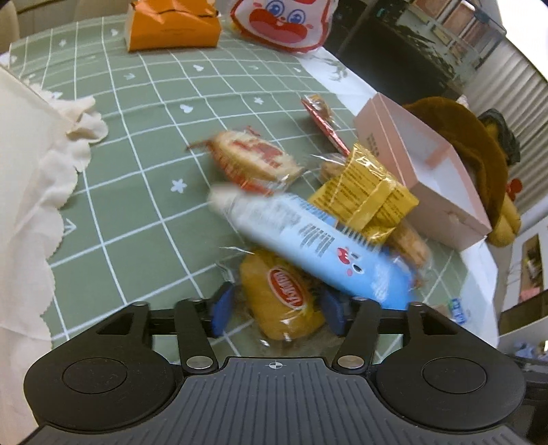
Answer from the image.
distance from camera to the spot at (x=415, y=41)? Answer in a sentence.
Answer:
The depth of the spot at (x=415, y=41) is 143.8 centimeters.
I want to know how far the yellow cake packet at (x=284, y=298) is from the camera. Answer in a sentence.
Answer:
The z-distance from the camera to the yellow cake packet at (x=284, y=298) is 14.4 centimeters.
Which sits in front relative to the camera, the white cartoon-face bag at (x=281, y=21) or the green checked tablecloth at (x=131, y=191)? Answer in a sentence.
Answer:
In the comparison between the white cartoon-face bag at (x=281, y=21) and the green checked tablecloth at (x=131, y=191), the closer to the camera is the green checked tablecloth.
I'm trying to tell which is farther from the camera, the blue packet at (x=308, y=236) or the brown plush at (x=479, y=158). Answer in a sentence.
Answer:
For the blue packet at (x=308, y=236) versus the brown plush at (x=479, y=158), the deeper object is the brown plush.
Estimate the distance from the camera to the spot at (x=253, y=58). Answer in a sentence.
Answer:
The z-distance from the camera to the spot at (x=253, y=58) is 36.9 centimeters.
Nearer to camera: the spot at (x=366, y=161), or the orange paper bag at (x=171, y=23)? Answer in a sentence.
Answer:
For the spot at (x=366, y=161) versus the orange paper bag at (x=171, y=23), closer to the camera is the spot at (x=366, y=161).
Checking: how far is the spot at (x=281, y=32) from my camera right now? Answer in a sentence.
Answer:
The z-distance from the camera to the spot at (x=281, y=32) is 39.9 centimeters.
